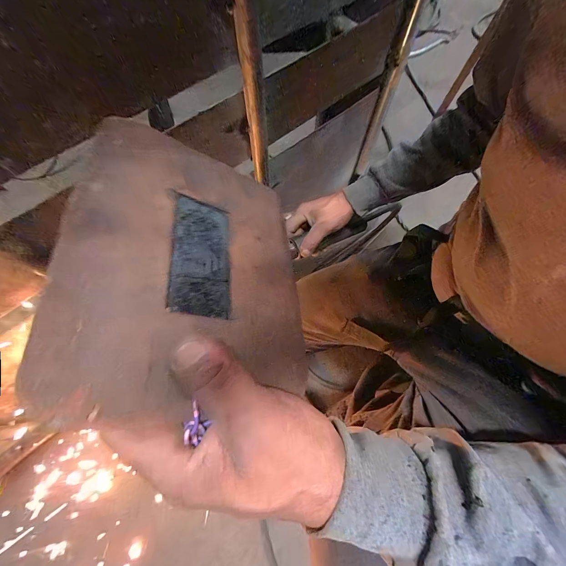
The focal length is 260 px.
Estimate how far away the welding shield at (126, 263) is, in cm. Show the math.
Endpoints: (120, 117), (120, 419)
Actual size ≈ 21.8 cm
Size in pixels = 419 - 117 = 302 px
Depth = focal length * actual size / size in pixels = 260 * 21.8 / 302 = 18.8 cm
